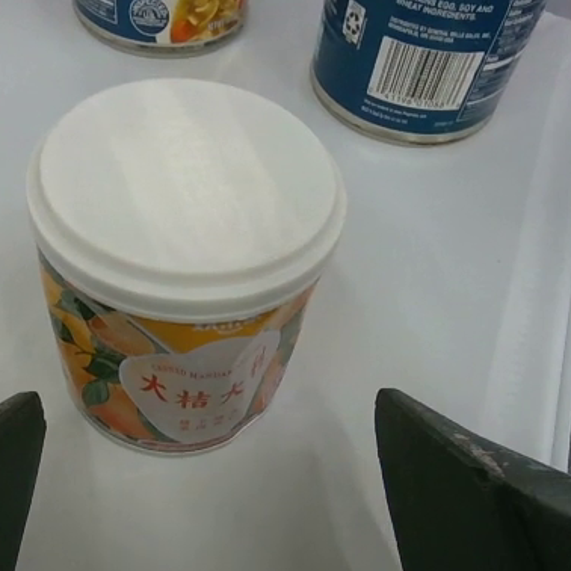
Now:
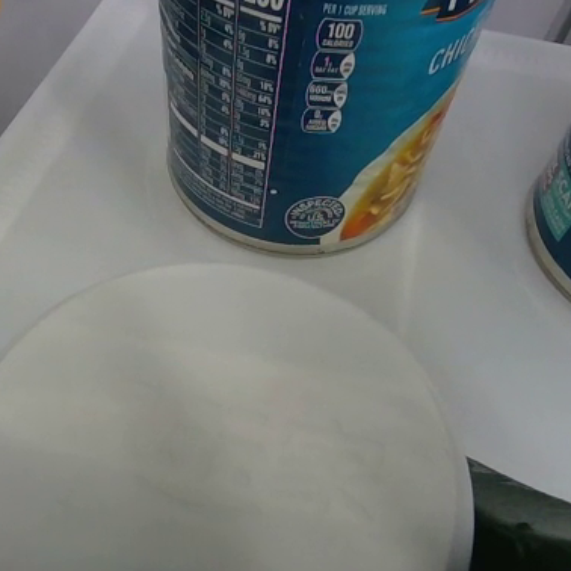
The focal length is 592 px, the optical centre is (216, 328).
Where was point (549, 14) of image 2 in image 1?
hidden
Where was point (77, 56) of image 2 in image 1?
out of view
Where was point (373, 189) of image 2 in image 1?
out of view
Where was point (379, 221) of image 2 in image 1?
[201, 34]
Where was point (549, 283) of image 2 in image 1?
[312, 93]
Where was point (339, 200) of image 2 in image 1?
[162, 1]
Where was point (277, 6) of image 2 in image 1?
out of view
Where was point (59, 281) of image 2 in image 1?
out of view
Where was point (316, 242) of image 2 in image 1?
[153, 40]
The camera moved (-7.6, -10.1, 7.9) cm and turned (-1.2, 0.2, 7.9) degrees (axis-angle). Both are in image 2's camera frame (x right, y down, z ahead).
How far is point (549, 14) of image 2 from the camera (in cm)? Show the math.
Match in image 1: hidden, so can't triangulate
Estimated depth ≈ 54.7 cm
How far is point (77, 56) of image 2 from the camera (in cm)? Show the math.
Match in image 1: out of view, so can't triangulate
Estimated depth ≈ 22.1 cm
